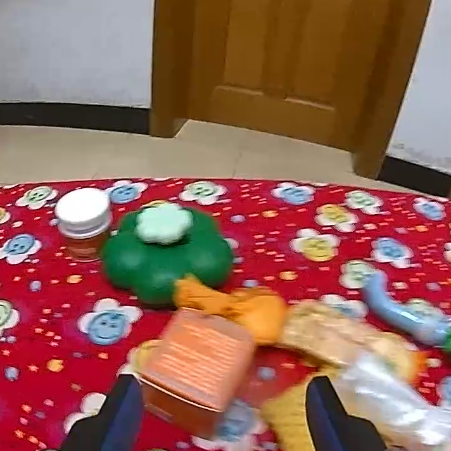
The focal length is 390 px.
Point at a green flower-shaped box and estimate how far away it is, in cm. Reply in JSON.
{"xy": [146, 269], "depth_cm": 25.6}
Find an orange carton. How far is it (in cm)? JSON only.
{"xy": [192, 375], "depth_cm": 18.1}
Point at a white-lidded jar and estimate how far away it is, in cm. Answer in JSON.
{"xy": [83, 215], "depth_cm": 26.1}
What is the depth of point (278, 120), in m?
1.62
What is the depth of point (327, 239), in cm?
32.4
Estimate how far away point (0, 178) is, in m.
1.31
